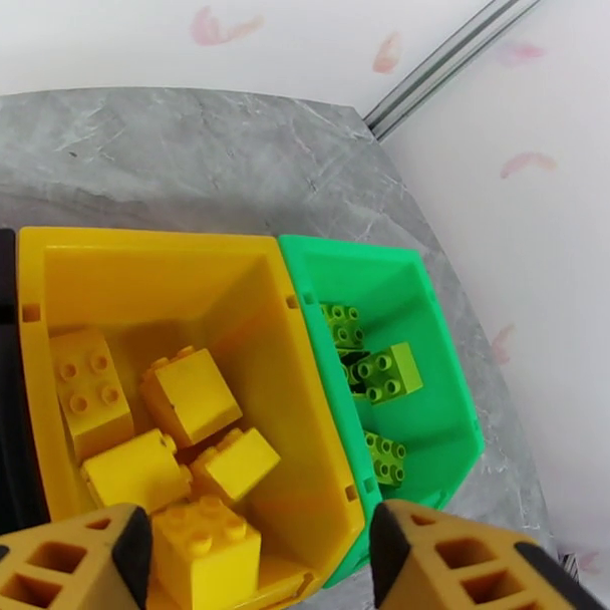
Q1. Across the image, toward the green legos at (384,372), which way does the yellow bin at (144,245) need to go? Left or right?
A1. right

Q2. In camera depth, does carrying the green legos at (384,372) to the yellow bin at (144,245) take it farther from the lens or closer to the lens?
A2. closer

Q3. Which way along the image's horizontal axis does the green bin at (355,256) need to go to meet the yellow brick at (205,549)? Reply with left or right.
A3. left

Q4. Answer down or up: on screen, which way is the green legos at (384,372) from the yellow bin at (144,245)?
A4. down

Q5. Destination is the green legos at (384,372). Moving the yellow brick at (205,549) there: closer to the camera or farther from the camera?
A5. farther

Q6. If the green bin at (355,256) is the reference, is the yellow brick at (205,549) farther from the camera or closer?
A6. closer

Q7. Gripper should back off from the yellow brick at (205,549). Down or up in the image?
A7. up

